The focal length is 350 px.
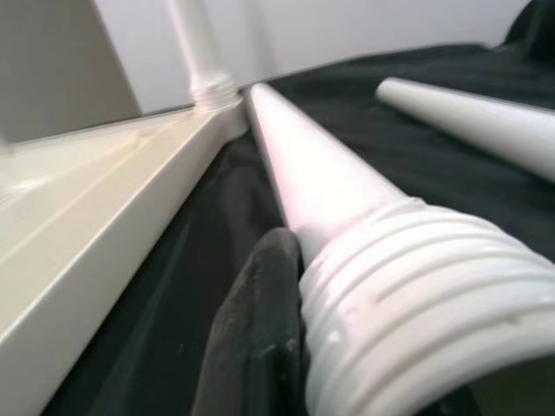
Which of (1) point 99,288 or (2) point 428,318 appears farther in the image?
(1) point 99,288

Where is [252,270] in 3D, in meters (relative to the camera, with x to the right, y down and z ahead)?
(-0.005, 0.013, 0.071)

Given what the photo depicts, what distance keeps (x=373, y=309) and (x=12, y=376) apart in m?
0.13

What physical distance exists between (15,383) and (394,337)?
0.442 feet

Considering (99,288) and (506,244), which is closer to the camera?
(506,244)

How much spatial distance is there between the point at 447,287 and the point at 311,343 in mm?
28

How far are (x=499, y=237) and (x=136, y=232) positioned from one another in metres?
0.17

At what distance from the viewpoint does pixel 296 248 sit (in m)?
0.09

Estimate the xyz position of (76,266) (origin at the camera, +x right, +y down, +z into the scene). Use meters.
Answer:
(-0.084, 0.026, 0.145)

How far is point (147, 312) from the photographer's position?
0.534 feet

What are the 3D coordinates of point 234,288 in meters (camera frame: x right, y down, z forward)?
(-0.009, 0.017, 0.070)

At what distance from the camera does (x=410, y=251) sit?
0.07m

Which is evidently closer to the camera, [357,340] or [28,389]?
[357,340]

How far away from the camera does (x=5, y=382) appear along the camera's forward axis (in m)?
0.12

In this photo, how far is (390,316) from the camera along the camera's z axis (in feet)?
0.21

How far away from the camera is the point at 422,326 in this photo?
61 millimetres

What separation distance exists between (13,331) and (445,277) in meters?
0.14

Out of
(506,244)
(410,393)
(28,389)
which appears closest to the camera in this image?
(410,393)

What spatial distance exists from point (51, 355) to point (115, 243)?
0.05 metres

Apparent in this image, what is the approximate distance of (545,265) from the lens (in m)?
0.07

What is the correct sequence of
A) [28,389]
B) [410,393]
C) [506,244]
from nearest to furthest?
[410,393]
[506,244]
[28,389]

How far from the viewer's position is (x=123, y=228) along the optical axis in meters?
0.18

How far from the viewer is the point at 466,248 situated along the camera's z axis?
0.233ft
